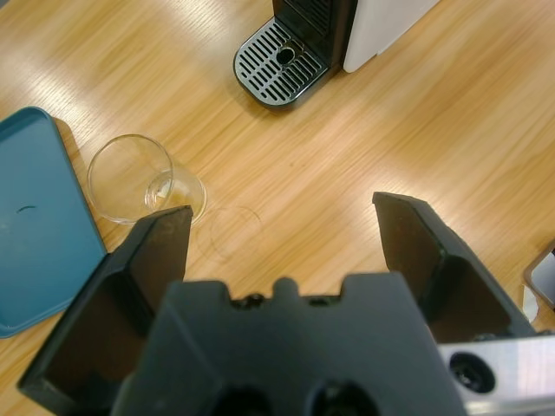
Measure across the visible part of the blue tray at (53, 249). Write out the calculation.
Physical size ~ 21.4 cm
Opposite edges: (52, 120), (52, 314)
Apparent size = 314 - 120 = 194 px
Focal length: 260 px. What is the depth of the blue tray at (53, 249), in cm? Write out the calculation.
Depth = focal length * physical size / apparent size = 260 * 21.4 / 194 = 28.7 cm
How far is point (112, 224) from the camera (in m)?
0.281
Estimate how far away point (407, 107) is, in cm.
27.1
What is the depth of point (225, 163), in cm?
27.9
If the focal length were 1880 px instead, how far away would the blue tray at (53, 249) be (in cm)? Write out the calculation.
Depth = focal length * physical size / apparent size = 1880 * 21.4 / 194 = 207.4 cm
